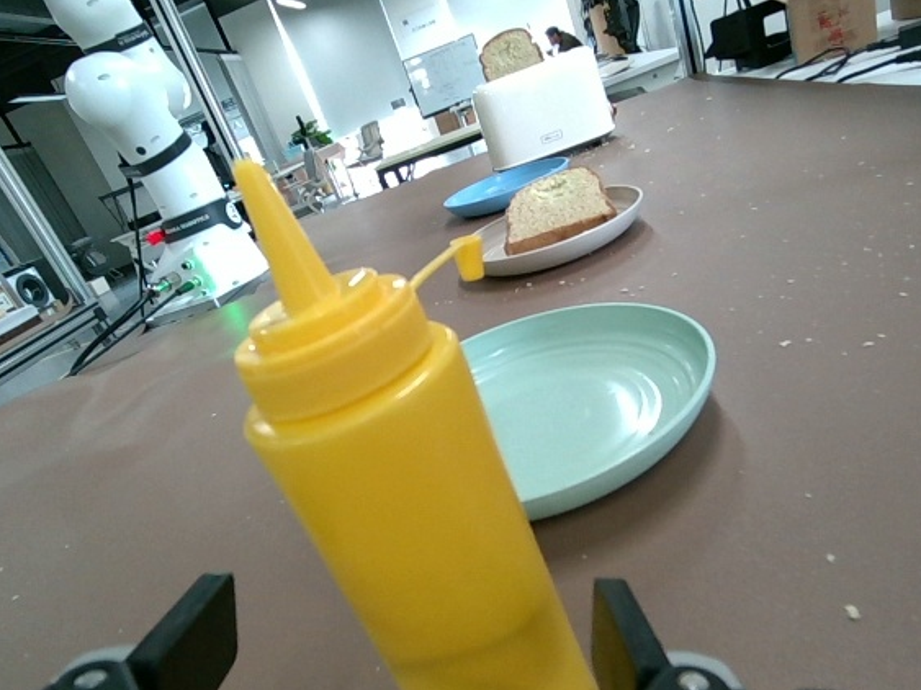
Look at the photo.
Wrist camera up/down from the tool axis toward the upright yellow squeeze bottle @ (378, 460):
up
